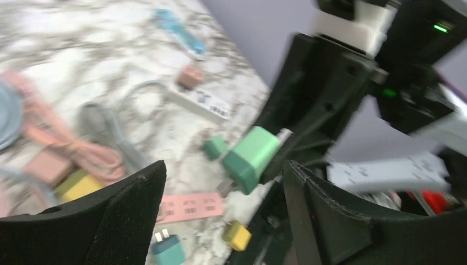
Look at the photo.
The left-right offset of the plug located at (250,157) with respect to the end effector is 0.8 in right.
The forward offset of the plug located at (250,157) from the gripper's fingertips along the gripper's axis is 1.1 in.
